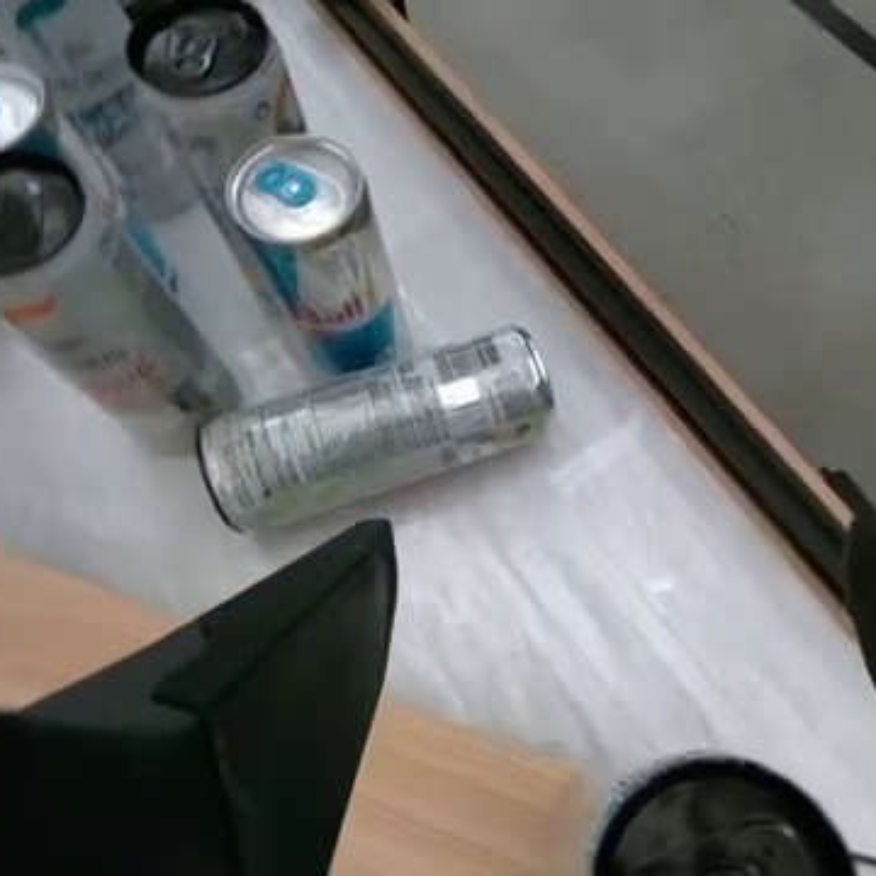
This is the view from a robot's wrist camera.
**Question:** Before I do anything, I need to know how wide the canned beverage at (302, 453) is. In cm, please.
**Answer:** 5.2 cm.

**Question:** Which has more distance from the camera: the canned beverage at (302, 453) or the can at (298, 198)?
**Answer:** The canned beverage.

**Question:** how big is the canned beverage at (302, 453) lengthwise
In cm, please.
**Answer:** 15.6 cm.

